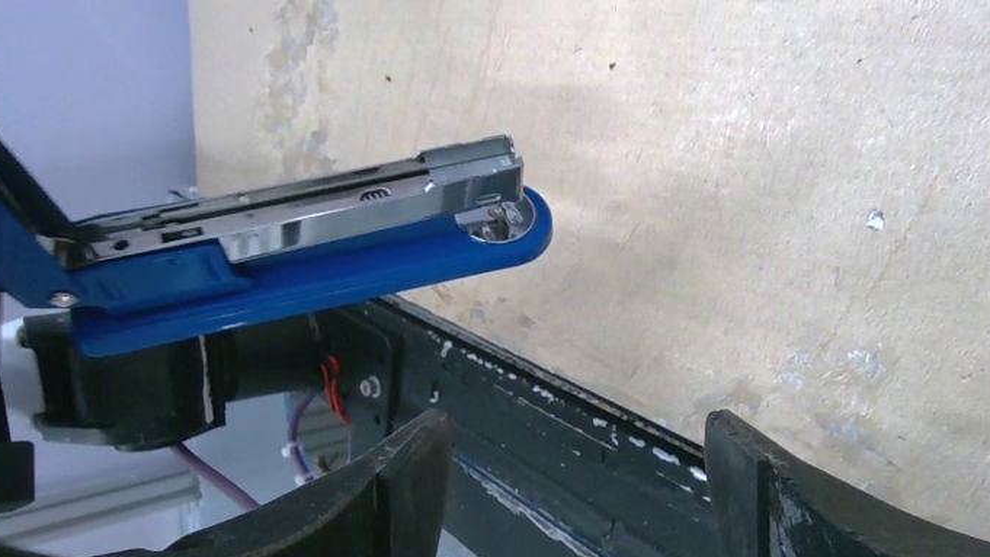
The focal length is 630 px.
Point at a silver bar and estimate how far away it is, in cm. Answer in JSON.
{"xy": [463, 178], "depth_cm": 19.2}
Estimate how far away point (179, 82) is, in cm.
55.5
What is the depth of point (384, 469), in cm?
10.4
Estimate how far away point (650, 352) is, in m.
0.257
